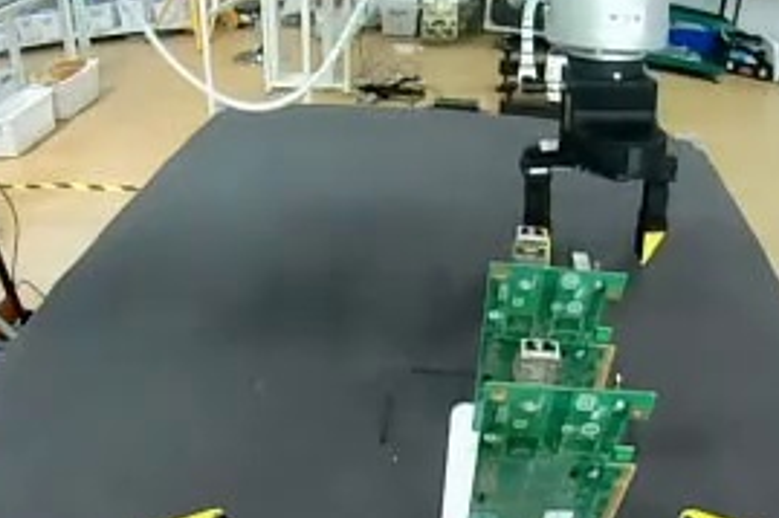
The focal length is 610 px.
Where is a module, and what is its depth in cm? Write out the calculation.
Position in the image: (545, 313)
Opposite edges: (485, 319), (609, 333)
Apparent span = √((609 − 485)² + (333 − 319)²) = 125 px
Real span ≈ 6.2 cm
Depth = focal length × real span / apparent span = 610 × 6.2 / 125 = 30.3 cm
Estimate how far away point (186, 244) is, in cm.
52.6
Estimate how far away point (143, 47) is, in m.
3.603
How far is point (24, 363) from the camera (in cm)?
38.9
